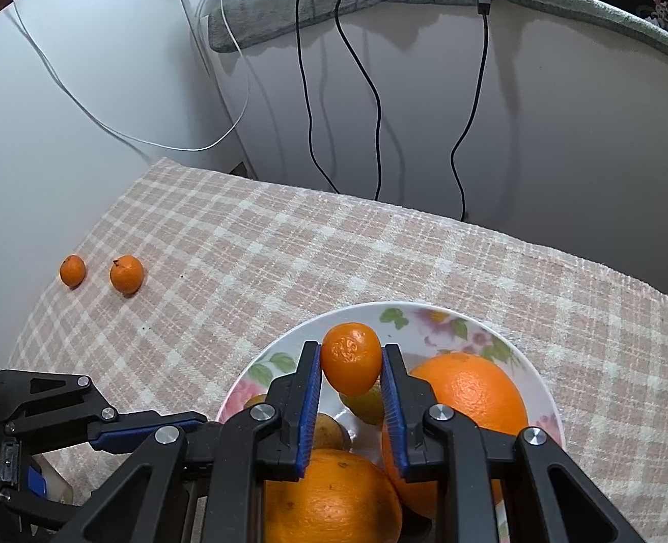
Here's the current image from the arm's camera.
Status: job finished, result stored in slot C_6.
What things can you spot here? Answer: Gripper, orange fruits, floral plate, checked cloth, cables, wall
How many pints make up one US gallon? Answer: Eight pints
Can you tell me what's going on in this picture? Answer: A black and blue gripper holds a small orange fruit above a floral plate of fruit on a table with a checked cloth.
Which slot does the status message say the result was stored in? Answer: The result was stored in slot C_6.
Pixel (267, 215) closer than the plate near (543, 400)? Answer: no
